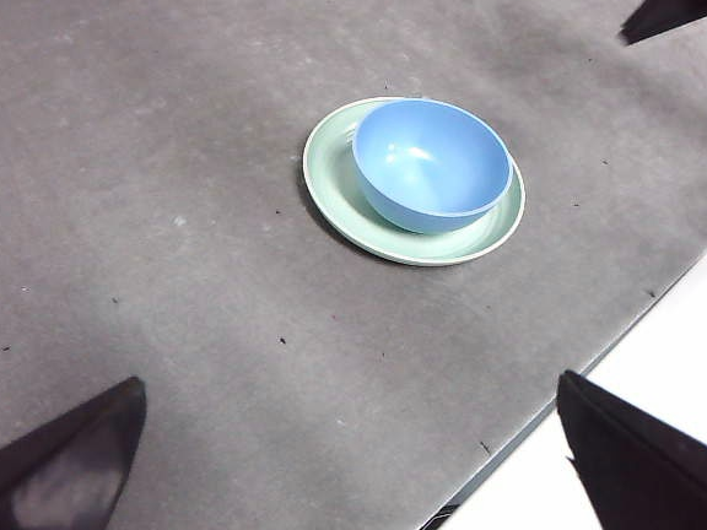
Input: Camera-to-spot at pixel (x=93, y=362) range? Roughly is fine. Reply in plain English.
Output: 37cm, roughly.
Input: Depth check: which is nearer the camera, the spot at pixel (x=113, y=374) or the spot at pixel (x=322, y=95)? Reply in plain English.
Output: The spot at pixel (x=113, y=374) is the nearer one.
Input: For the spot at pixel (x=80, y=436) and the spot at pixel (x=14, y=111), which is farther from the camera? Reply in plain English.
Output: That would be the spot at pixel (x=14, y=111).
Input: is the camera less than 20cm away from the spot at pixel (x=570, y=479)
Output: no
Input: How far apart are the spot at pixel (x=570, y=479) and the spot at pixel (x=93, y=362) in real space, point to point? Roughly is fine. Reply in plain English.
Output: Best guess: 33cm.
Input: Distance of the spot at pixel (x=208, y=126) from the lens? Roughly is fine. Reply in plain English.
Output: The camera is 52cm from the spot at pixel (x=208, y=126).
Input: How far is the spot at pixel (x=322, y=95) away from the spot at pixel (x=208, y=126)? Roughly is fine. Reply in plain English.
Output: Roughly 12cm in a straight line.
